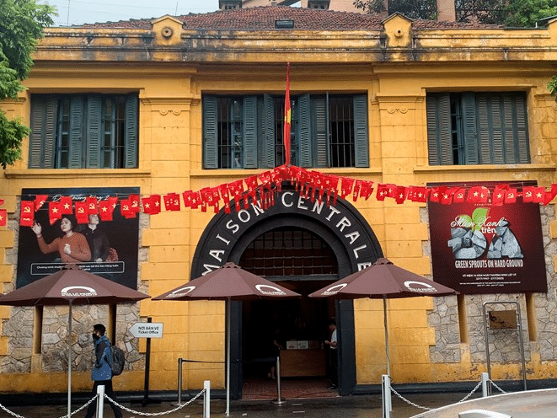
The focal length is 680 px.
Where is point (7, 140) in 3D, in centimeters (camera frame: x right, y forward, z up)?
(-542, 1368, 137)

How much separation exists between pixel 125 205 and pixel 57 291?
10.3ft

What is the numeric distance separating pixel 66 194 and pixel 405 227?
317 inches

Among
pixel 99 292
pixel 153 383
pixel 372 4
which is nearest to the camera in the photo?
pixel 99 292

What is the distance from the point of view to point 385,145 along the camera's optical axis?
16.5m

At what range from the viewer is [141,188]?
53.1 feet

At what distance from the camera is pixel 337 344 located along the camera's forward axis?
1575 cm

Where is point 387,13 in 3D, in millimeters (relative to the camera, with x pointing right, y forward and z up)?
(5008, 31127, 8987)

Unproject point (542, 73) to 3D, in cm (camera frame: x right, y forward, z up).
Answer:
(659, 1679, 338)

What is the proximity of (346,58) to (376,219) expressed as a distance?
4023mm

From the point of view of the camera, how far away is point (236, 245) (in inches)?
634

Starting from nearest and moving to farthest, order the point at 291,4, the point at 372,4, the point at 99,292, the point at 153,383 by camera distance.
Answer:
the point at 99,292
the point at 153,383
the point at 372,4
the point at 291,4

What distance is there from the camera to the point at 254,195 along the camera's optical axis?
15.5m

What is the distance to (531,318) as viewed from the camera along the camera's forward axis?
15.9 metres

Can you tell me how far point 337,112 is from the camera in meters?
17.0

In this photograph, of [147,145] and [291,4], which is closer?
[147,145]

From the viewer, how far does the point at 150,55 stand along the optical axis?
16.4 m

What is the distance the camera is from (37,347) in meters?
15.6

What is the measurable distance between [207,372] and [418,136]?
298 inches

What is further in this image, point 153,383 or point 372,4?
point 372,4

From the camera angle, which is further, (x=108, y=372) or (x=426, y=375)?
(x=426, y=375)

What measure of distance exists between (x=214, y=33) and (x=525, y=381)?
10.9 meters

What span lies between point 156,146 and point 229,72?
2.54 m
